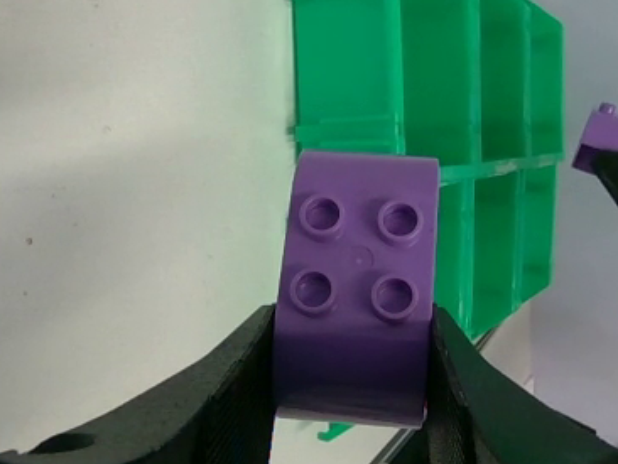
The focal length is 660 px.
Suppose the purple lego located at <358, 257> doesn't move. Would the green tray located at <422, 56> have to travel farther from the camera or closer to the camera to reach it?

Closer.

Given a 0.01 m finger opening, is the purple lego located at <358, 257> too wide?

Yes.

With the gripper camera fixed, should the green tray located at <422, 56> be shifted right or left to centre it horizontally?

Left.

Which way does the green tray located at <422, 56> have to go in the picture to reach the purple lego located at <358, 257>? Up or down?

Down.

